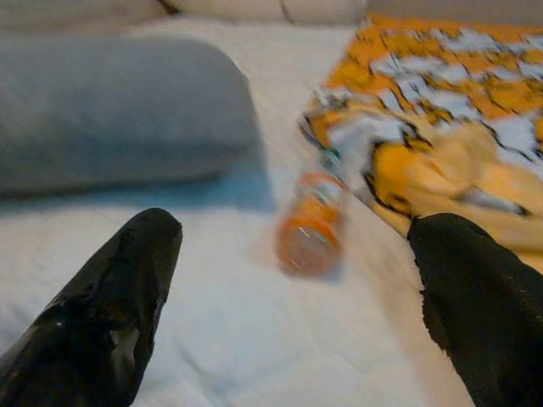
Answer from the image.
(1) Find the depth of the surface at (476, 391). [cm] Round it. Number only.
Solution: 7
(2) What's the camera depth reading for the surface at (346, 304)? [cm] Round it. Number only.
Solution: 30
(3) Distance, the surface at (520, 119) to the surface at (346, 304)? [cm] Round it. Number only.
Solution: 46
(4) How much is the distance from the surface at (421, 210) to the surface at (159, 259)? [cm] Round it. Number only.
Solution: 25
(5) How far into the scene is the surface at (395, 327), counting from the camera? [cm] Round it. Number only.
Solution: 29
